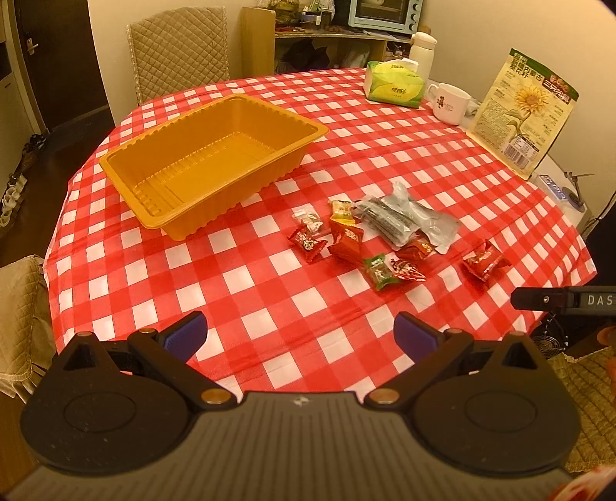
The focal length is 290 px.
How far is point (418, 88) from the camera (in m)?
0.58
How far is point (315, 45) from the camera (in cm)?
129.0
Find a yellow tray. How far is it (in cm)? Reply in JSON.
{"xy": [202, 162], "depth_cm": 42.8}
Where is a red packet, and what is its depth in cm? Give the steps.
Position in the image: (308, 246)
Edge pixels: (294, 231), (318, 253)
Size in the image = √((318 - 294)² + (253 - 231)²) = 33 px
True size ≈ 3.7 cm
Depth = focal length · true size / size in the image = 290 · 3.7 / 33 = 32.5 cm
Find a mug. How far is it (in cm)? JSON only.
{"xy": [450, 101], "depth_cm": 54.5}
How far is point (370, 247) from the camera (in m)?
0.34
